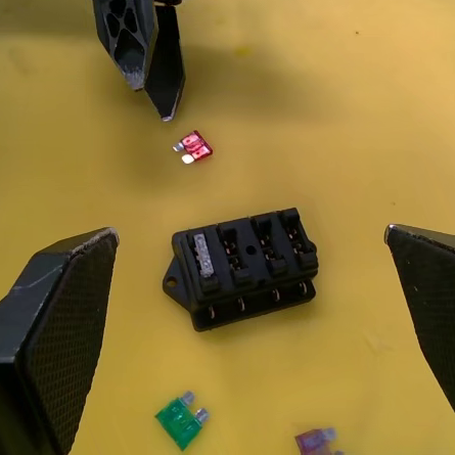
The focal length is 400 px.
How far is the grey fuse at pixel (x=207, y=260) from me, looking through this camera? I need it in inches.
approx. 7.2 in

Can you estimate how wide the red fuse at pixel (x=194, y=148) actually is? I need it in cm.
approx. 1.7 cm

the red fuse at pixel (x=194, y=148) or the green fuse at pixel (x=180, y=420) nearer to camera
the green fuse

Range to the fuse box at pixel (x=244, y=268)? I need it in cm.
approx. 18.2 cm

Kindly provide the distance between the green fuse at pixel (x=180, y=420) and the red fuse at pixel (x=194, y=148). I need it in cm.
approx. 14.5 cm

